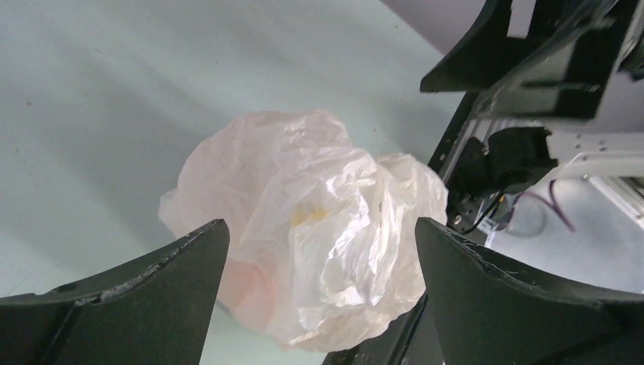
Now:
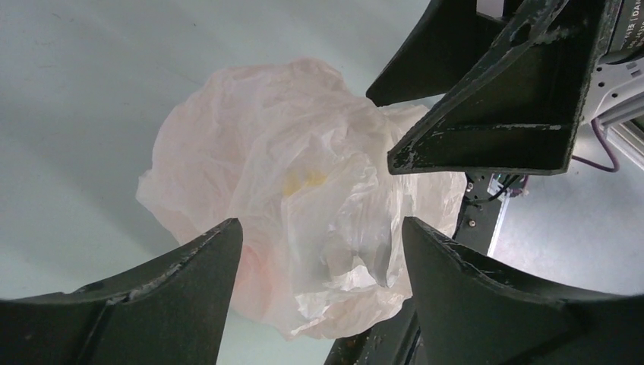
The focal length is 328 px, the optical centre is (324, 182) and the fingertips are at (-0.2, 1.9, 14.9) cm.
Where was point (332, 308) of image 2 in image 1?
[326, 322]
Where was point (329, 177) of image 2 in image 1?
[330, 213]
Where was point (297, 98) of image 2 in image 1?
[308, 146]
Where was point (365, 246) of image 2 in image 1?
[356, 271]
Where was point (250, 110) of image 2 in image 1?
[268, 152]
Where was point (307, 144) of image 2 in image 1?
[315, 186]
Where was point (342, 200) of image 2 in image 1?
[340, 233]
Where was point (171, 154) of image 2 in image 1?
[199, 183]
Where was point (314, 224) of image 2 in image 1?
[316, 251]
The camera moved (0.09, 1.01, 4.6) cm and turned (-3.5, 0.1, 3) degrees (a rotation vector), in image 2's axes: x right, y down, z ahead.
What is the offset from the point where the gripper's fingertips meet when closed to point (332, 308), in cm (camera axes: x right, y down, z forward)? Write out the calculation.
Match in image 1: (326, 322)
Lens distortion: small
Corrected for the turn = (326, 322) rotated by (3.5, -0.1, -3) degrees = (332, 299)
Shift in y = 299 - 308 = -9 px, too small to triangulate
Depth ~ 19.5 cm
Right of the camera = (x - centre x) * depth / focal length = (332 - 324) * 19.5 / 328 = 0.5 cm
Down from the camera = (y - centre y) * depth / focal length = (308 - 182) * 19.5 / 328 = 7.5 cm
Offset = (right, down, depth) - fingertips = (0.5, 7.5, 19.5) - (-0.2, 1.9, 14.9) = (0.7, 5.6, 4.6) cm
Between the fingers? no
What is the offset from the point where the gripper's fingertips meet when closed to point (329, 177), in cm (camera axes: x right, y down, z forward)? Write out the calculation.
Match in image 1: (330, 213)
Lens distortion: small
Corrected for the turn = (330, 213) rotated by (3.5, -0.1, -3) degrees = (330, 193)
Shift in y = 193 - 177 = 16 px
Pixels from centre = 193 - 182 = 11 px
Depth = (focal length * move down - pixels from centre * move ahead) / shift = (328 * 1.01 - 11 * 4.6) / 16 = (331.28 - 50.6) / 16 = 280.68 / 16 = 17.5 cm
Right of the camera = (x - centre x) * depth / focal length = (329 - 324) * 17.5 / 328 = 0.3 cm
Down from the camera = (y - centre y) * depth / focal length = (177 - 182) * 17.5 / 328 = -0.3 cm
Offset = (right, down, depth) - fingertips = (0.3, -0.3, 17.5) - (-0.2, 1.9, 14.9) = (0.5, -2.2, 2.6) cm
Between the fingers? no
